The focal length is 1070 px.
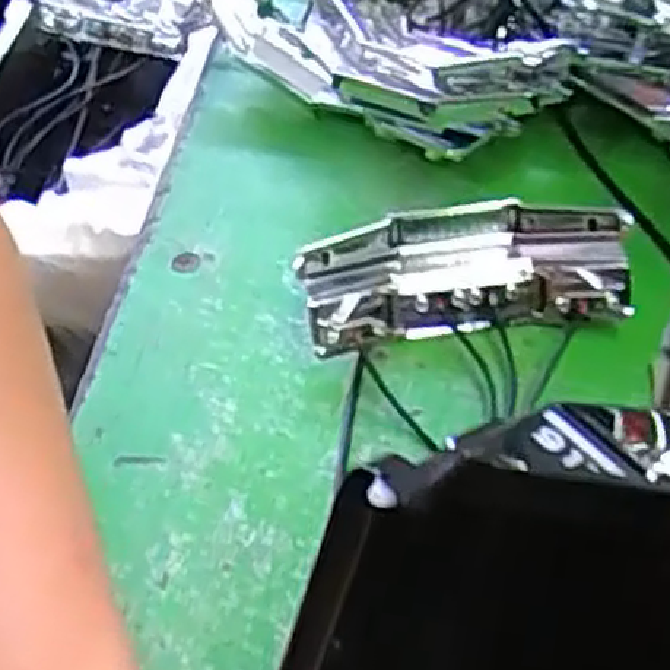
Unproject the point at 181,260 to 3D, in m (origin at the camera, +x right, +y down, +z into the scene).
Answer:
(-0.052, -0.025, 0.358)

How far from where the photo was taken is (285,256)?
357mm

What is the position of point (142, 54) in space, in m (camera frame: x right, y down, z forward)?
(-0.117, -0.170, 0.637)

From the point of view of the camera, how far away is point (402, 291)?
32.5 centimetres

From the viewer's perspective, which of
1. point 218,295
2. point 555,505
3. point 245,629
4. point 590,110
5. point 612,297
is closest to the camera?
point 555,505

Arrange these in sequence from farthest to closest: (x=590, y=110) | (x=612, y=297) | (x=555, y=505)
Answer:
(x=590, y=110)
(x=612, y=297)
(x=555, y=505)

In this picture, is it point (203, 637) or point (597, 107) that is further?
point (597, 107)

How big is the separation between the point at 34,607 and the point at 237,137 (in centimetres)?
22.8

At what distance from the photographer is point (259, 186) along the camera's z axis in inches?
15.01

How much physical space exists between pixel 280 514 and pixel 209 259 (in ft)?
0.34

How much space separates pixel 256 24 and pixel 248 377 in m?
0.17

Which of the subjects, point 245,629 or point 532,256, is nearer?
point 245,629

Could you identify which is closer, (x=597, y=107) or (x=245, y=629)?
(x=245, y=629)

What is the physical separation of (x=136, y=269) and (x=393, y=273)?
0.09 metres

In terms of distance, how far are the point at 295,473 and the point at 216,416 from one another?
1.26 inches

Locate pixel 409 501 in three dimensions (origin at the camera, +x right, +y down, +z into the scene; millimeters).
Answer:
(10, 23, 146)

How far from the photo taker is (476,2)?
0.39 metres

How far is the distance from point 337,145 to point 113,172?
9.4 cm

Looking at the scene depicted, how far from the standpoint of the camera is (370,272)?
12.83 inches

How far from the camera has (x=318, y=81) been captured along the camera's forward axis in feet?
1.33

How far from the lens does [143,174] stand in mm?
420

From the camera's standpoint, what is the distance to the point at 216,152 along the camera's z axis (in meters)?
0.40

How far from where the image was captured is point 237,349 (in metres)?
0.33
